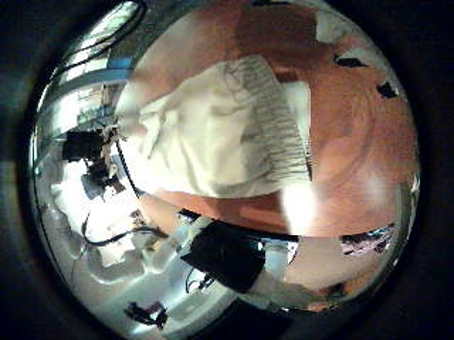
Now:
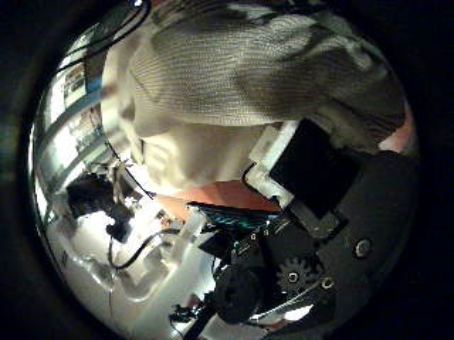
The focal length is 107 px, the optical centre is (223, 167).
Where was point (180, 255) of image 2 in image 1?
[162, 262]
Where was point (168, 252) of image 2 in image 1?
[148, 256]
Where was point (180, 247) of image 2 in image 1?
[165, 254]
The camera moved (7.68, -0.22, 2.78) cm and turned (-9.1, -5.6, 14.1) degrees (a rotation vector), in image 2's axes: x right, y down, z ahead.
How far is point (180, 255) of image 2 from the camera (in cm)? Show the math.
Match in image 1: (162, 262)
Lens distortion: too large to triangulate
Depth ≈ 39.1 cm
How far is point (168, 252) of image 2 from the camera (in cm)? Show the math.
Match in image 1: (148, 256)
Lens distortion: too large to triangulate
Depth ≈ 40.3 cm
